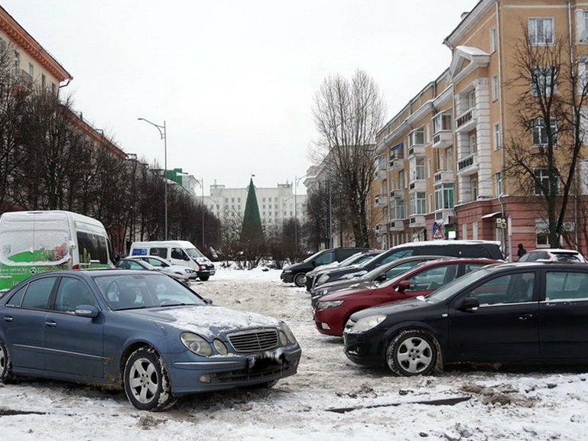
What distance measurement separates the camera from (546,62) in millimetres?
38899

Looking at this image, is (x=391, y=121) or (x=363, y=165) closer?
(x=363, y=165)

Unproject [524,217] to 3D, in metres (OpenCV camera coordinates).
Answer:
(13.93, -0.19, 42.12)

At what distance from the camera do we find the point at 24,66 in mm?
53808

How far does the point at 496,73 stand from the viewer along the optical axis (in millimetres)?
44100

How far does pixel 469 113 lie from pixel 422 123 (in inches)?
608

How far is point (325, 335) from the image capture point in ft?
43.6

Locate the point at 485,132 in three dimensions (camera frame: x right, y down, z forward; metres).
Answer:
(12.56, -5.78, 45.67)

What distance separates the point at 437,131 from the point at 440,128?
0.43 metres

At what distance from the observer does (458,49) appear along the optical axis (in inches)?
1880

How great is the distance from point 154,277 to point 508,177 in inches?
1315

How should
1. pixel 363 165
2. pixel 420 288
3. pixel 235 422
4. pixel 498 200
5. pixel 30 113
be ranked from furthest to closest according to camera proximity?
pixel 363 165 → pixel 498 200 → pixel 30 113 → pixel 420 288 → pixel 235 422

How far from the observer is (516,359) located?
8.85 m

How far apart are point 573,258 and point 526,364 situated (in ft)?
64.4

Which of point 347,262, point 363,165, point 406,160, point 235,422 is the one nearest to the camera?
point 235,422

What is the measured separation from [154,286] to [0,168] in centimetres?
2685

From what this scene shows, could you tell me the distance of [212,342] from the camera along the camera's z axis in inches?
281

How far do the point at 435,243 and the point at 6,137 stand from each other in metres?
23.0

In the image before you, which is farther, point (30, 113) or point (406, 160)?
point (406, 160)

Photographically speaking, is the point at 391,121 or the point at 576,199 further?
the point at 391,121

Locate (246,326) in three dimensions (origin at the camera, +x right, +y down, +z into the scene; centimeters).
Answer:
(-51, 115, 752)

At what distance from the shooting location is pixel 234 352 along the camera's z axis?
7.22 meters

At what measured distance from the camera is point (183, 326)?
7239 millimetres
